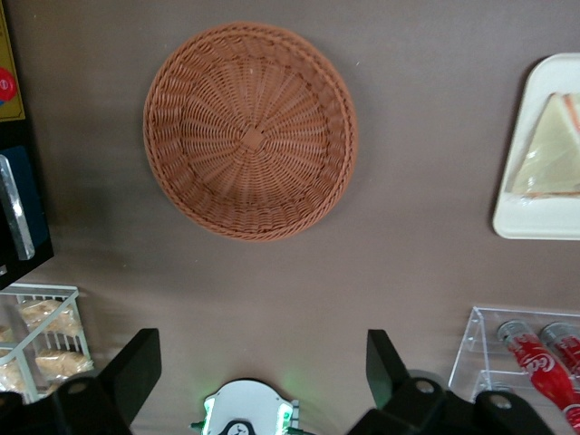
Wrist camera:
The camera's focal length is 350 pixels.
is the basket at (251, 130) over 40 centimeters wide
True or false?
false
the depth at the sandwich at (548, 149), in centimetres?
About 50.2 centimeters.
